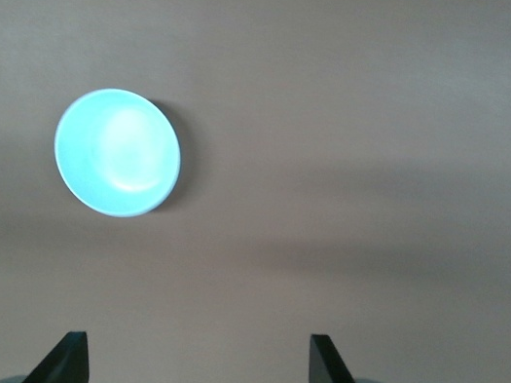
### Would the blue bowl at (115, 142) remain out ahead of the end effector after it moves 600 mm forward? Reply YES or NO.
NO

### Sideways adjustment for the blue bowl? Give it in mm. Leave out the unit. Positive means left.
+102

